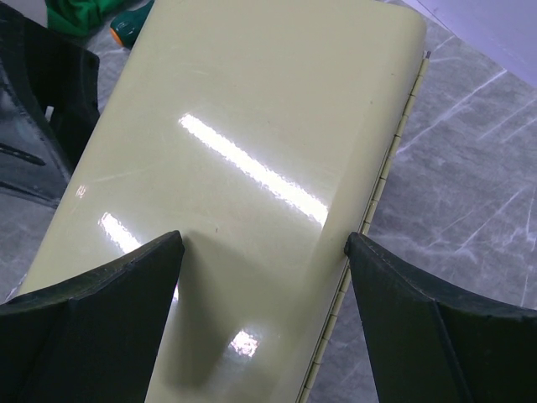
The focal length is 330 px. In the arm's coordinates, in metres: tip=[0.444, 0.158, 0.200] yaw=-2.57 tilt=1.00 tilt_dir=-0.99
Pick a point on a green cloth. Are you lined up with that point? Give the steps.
Green cloth: pixel (71, 17)
Spot straight below the gripper: (263, 240)
Gap right in the image ≈ -0.222 m
Gap up in the image ≈ 0.241 m
Image right, in the arm's axes = (cos(yaw), sin(yaw)) = (cos(-2.57), sin(-2.57)) = (-0.841, -0.541)
Image up, in the arm's axes = (-sin(yaw), cos(yaw)) = (0.541, -0.841)
Move = gap right × image right + gap up × image up = -0.222 × (-0.841, -0.541) + 0.241 × (0.541, -0.841) = (0.317, -0.083) m
Goal = tip + move = (0.444, 0.158) + (0.317, -0.083) = (0.761, 0.075) m
Length of the move = √(0.317² + (-0.083)²) = 0.328 m
Lined up (within 0.02 m)? 0.328 ≥ 0.02, so no
